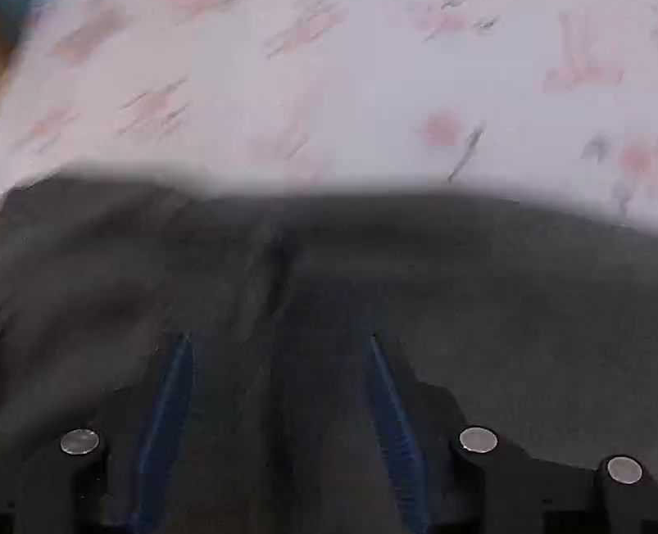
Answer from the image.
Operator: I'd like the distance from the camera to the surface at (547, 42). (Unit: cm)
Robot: It's roughly 24.7 cm from the lens.
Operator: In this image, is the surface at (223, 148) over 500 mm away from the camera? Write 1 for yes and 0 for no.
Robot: 0
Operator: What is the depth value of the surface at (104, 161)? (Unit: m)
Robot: Estimated at 0.295 m.
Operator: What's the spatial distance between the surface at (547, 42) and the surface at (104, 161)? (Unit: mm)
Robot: Approximately 280 mm.
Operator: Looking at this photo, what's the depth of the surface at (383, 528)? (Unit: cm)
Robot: Looks like 18.1 cm.
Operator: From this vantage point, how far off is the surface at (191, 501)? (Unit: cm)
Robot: Maybe 19.5 cm.
